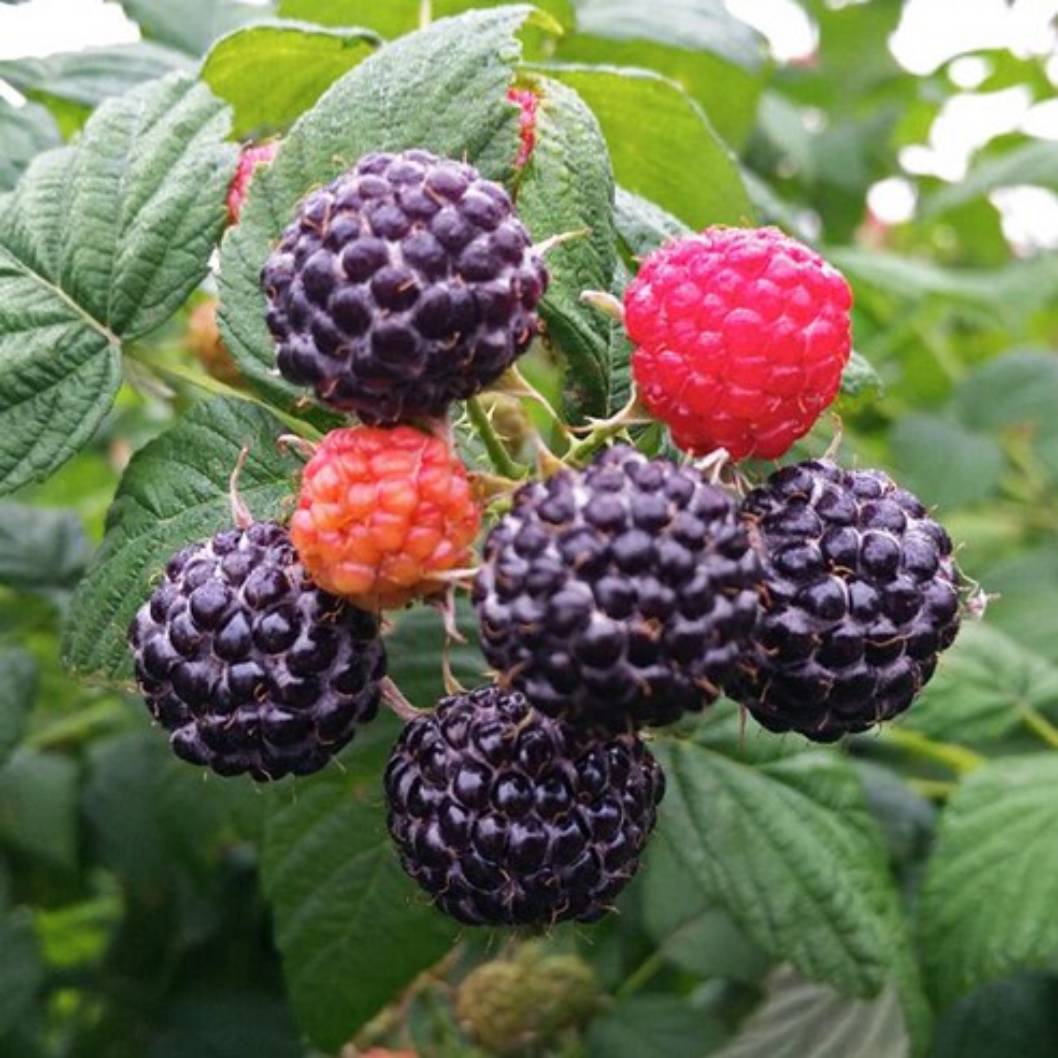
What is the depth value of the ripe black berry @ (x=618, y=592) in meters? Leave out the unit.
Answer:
0.128
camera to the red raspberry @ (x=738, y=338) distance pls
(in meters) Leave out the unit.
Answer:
0.144
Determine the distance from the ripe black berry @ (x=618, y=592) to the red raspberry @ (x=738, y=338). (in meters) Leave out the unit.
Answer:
0.023
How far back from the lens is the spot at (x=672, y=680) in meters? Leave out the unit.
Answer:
0.129
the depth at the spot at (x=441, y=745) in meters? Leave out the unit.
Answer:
0.143
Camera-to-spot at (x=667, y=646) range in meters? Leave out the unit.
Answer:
0.129
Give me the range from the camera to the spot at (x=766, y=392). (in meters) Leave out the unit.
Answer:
0.143
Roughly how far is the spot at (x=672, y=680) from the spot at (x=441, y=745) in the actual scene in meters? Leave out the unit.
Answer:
0.019
